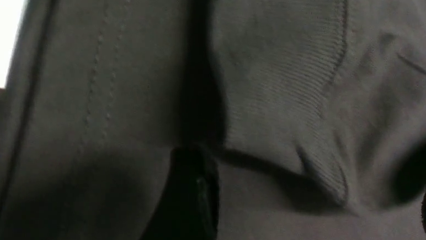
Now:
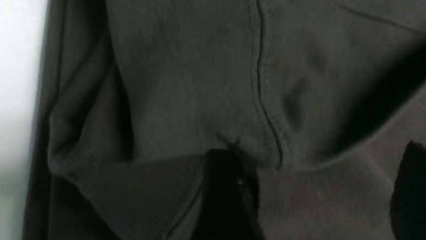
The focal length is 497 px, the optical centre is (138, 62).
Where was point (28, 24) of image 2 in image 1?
out of view
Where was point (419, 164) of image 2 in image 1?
on the gripper
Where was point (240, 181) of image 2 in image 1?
on the gripper
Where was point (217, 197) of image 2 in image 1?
on the gripper
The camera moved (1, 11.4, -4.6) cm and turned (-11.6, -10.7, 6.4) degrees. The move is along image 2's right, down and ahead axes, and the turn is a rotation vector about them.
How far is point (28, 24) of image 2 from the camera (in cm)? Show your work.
Match in image 1: out of view, so can't triangulate
Depth ≈ 16.8 cm
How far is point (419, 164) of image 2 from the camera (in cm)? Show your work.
Match in image 1: it moves with the camera, so can't triangulate
Depth ≈ 11.1 cm
